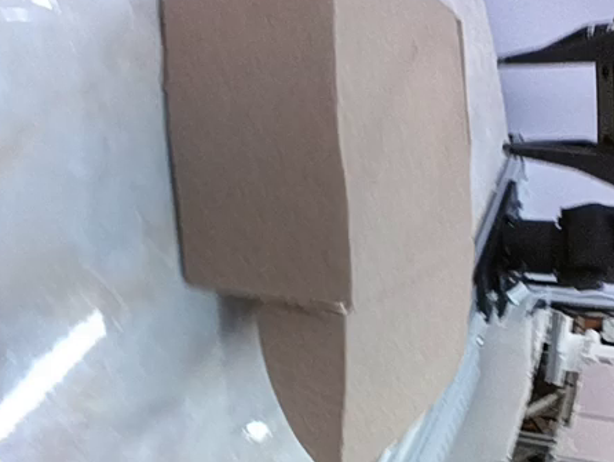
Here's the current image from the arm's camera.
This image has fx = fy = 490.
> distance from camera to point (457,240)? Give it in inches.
Roughly 7.5 in from the viewpoint.
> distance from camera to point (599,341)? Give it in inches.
Roughly 46.9 in from the viewpoint.
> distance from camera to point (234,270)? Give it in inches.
Roughly 5.5 in from the viewpoint.
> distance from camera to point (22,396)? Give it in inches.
Roughly 4.3 in from the viewpoint.
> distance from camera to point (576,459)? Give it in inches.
Roughly 115.3 in from the viewpoint.
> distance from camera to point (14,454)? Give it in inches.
Roughly 4.1 in from the viewpoint.
